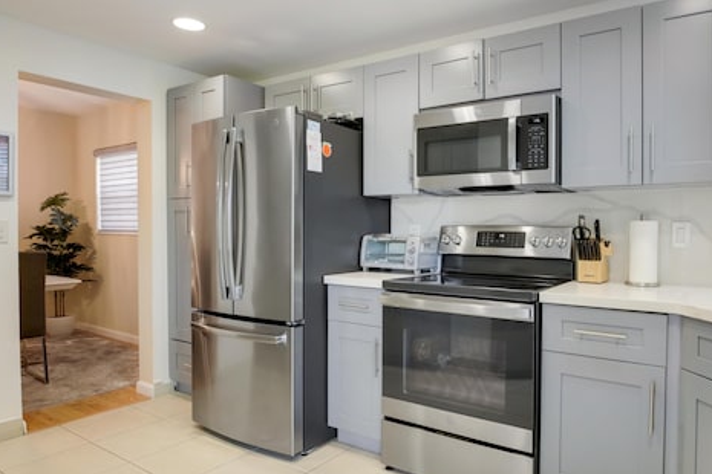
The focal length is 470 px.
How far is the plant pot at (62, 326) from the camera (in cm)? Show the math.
Edge pixels: (46, 326), (75, 326)
Real size: about 30.8 cm
Apparent size = 75 - 46 = 29 px
Distance from the camera = focal length * real size / apparent size = 470 * 30.8 / 29 = 499.2 cm
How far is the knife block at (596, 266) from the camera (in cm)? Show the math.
Edge pixels: (601, 240), (601, 283)
Real size: about 21.1 cm
Apparent size = 283 - 240 = 43 px
Distance from the camera = focal length * real size / apparent size = 470 * 21.1 / 43 = 230.6 cm
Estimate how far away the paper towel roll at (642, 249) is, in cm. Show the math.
Edge pixels: (643, 219), (642, 287)
Real size: about 31.4 cm
Apparent size = sqrt((643 - 642)^2 + (287 - 219)^2) = 68 px
Distance from the camera = focal length * real size / apparent size = 470 * 31.4 / 68 = 217.0 cm
